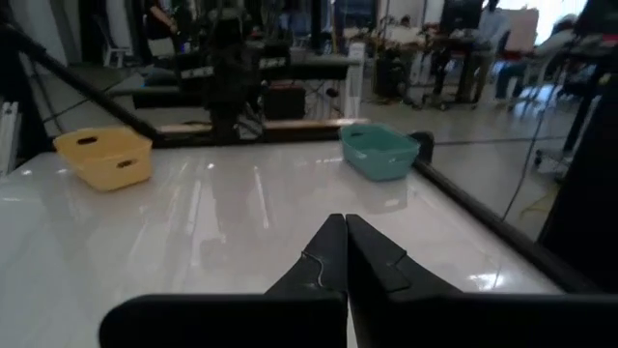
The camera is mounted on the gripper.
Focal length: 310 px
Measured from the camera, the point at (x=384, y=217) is 0.453 metres away.
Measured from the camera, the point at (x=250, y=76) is 0.502 metres away.
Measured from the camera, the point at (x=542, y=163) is 2.680 metres away.
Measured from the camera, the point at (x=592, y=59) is 2.230 metres away.
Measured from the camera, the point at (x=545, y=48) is 3.373 metres away.
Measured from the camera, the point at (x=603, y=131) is 1.192 metres away.
